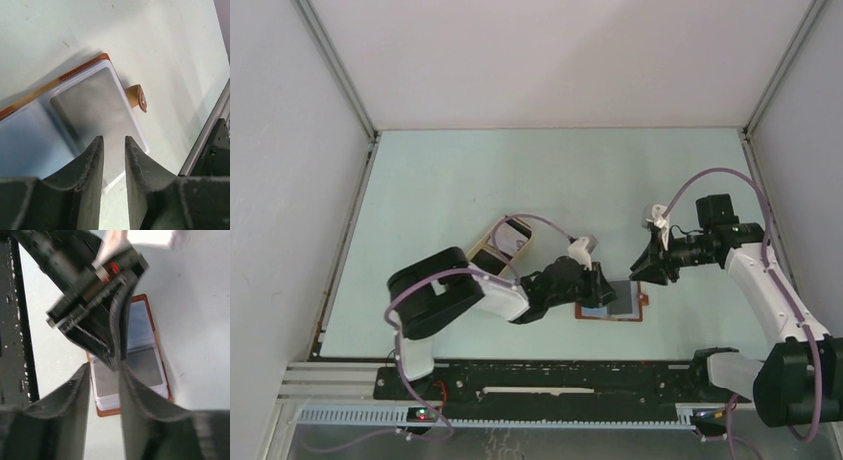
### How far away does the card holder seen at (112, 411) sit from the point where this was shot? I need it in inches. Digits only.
11.0

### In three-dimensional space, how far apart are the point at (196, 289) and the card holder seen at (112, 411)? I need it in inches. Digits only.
8.2

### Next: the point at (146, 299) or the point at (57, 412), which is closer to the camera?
point at (57, 412)

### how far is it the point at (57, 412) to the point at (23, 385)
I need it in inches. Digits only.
10.9

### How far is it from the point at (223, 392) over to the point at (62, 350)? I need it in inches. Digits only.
9.1

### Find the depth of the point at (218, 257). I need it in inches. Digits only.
11.8

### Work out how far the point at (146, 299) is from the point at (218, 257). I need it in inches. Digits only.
4.6

